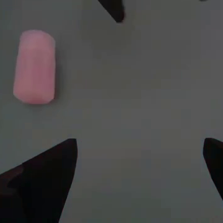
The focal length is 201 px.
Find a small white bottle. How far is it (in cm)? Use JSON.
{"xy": [35, 67], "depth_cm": 16.7}
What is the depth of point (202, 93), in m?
0.189
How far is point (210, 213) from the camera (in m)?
0.153
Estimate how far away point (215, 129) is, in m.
0.176
